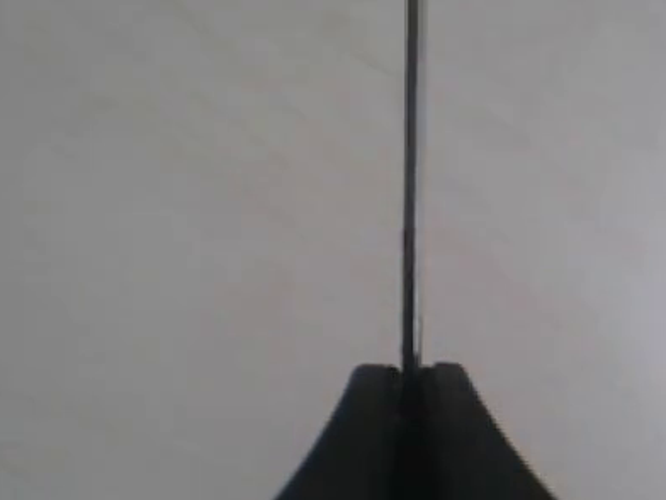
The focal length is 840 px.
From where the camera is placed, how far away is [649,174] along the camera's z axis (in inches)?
8.55

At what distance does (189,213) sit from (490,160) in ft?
0.252

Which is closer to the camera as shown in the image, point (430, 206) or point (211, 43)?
point (211, 43)

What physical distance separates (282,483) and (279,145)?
10.5cm

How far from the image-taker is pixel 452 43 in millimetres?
197

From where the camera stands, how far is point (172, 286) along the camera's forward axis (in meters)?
0.219

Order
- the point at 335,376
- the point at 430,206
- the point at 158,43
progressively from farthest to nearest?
1. the point at 335,376
2. the point at 430,206
3. the point at 158,43

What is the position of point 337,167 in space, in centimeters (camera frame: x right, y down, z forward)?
(0.1, -2.1, 20.9)

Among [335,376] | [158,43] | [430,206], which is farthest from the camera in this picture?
[335,376]

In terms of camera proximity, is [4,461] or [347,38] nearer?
[347,38]

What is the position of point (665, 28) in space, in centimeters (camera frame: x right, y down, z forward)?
(8.2, -5.5, 19.9)

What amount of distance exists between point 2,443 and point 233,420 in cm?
6.0

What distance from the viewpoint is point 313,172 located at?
0.684ft

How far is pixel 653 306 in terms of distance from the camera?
0.778 feet

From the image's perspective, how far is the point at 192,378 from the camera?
23.3cm

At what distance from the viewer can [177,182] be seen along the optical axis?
0.206 metres

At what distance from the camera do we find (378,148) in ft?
0.680

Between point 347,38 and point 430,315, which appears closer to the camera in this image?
point 347,38

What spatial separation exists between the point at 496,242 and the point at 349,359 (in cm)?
5.2

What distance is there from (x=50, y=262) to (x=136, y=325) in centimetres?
2.7

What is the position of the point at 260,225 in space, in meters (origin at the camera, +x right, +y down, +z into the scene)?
(-0.018, -0.006, 0.214)

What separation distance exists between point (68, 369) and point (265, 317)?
52 mm

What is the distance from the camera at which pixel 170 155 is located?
0.203 metres
